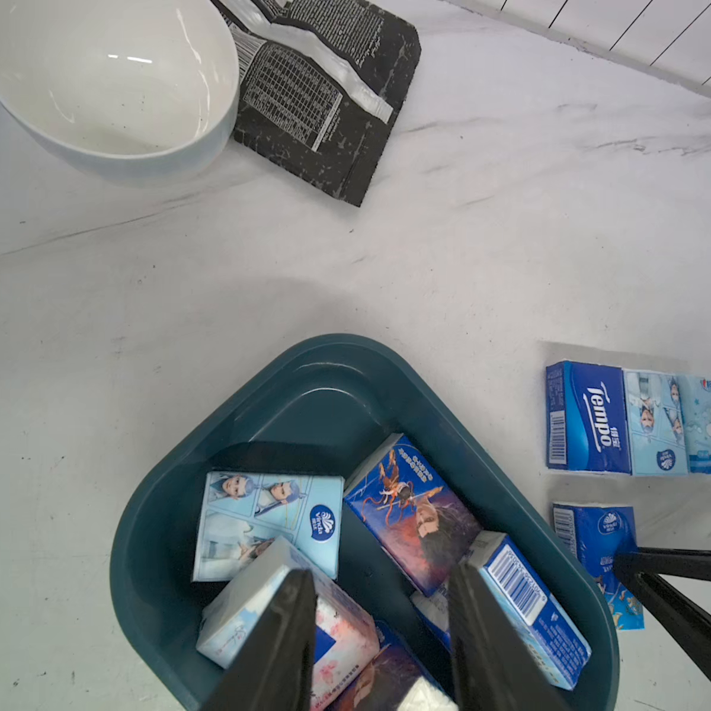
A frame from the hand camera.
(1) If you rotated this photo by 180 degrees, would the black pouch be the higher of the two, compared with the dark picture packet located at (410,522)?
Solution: No.
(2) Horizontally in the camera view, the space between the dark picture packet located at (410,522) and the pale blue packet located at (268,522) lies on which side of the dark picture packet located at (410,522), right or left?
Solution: Left.
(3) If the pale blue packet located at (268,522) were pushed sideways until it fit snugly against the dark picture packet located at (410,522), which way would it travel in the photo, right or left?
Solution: Right.
